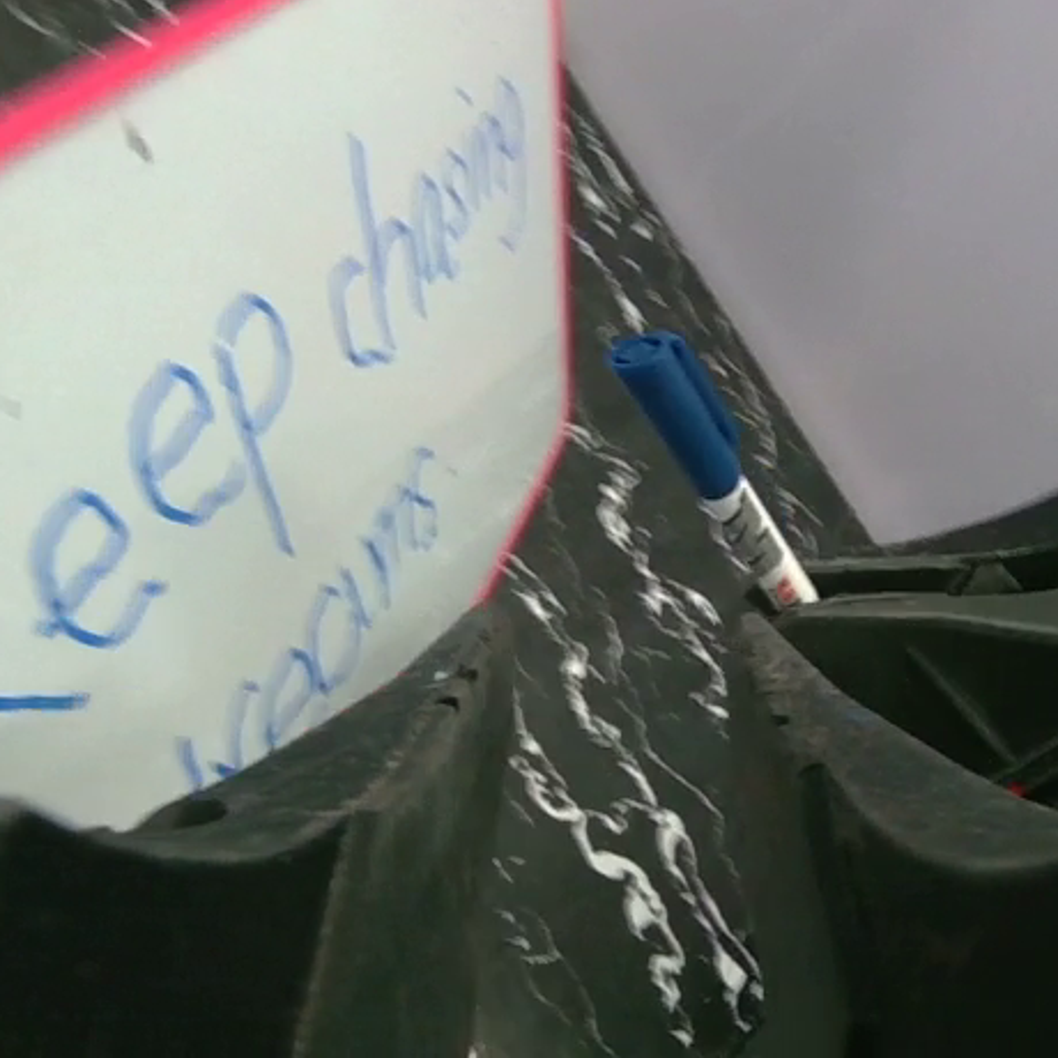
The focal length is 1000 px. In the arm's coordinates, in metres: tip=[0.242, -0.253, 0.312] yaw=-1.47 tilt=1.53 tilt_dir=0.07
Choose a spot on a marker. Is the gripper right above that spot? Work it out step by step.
Marker: at (658, 369)
Spot straight below the gripper: (93, 978)
Gap right in the image ≈ 0.009 m
Gap up in the image ≈ 0.060 m
Image right, in the arm's axes = (cos(yaw), sin(yaw)) = (cos(-1.47), sin(-1.47)) = (0.101, -0.995)
Image up, in the arm's axes = (-sin(yaw), cos(yaw)) = (0.995, 0.101)
Move = gap right · image right + gap up · image up = 0.009 · (0.101, -0.995) + 0.060 · (0.995, 0.101) = (0.061, -0.003) m
Target = tip + move = (0.242, -0.253) + (0.061, -0.003) = (0.303, -0.256) m
Distance to move = √(0.061² + (-0.003)²) = 0.061 m
Lined up (within 0.02 m)? 0.061 ≥ 0.02, so no
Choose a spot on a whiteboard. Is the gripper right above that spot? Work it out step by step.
Whiteboard: at (123, 389)
Spot straight below the gripper: (93, 978)
Gap right in the image ≈ -0.070 m (as if seen from straight overhead; perspective puts the point's pixel right of the landing spot)
Gap up in the image ≈ 0.072 m
Image right, in the arm's axes = (cos(yaw), sin(yaw)) = (cos(-1.47), sin(-1.47)) = (0.101, -0.995)
Image up, in the arm's axes = (-sin(yaw), cos(yaw)) = (0.995, 0.101)
Move = gap right · image right + gap up · image up = -0.070 · (0.101, -0.995) + 0.072 · (0.995, 0.101) = (0.065, 0.077) m
Target = tip + move = (0.242, -0.253) + (0.065, 0.077) = (0.307, -0.176) m
Distance to move = √(0.065² + 0.077²) = 0.101 m
Lined up (within 0.02 m)? 0.101 ≥ 0.02, so no
